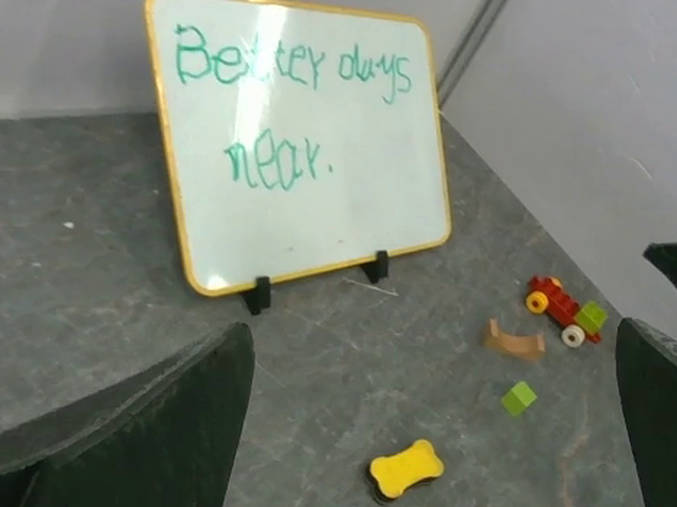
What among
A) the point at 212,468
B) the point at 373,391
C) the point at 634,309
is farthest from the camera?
the point at 634,309

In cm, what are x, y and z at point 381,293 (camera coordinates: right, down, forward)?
(5.2, 4.6, 72.5)

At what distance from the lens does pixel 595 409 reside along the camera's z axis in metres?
0.728

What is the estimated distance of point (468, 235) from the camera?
0.865m

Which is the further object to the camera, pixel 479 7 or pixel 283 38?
pixel 479 7

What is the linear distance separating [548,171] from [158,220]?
0.605 m

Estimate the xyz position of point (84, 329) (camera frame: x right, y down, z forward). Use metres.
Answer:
(-0.210, 0.064, 0.567)

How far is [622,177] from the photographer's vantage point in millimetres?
877

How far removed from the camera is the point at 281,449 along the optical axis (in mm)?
555

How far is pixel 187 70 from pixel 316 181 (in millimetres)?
166

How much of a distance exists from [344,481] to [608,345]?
458mm

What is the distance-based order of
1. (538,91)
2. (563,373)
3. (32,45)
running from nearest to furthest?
(32,45)
(563,373)
(538,91)

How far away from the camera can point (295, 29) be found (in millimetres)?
659

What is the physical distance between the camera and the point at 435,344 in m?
0.703

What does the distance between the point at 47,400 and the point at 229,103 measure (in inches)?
11.68

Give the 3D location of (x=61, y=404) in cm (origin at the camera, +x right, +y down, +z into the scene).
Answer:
(-20.9, 11.6, 51.9)

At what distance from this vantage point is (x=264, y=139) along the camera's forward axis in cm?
63.7

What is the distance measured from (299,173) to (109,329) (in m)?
0.231

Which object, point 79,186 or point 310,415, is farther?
point 79,186

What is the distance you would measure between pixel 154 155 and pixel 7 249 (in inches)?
7.65

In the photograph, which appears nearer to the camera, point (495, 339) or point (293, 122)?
point (293, 122)

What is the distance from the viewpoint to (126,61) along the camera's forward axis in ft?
2.456

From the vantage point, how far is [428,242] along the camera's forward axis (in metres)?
0.771
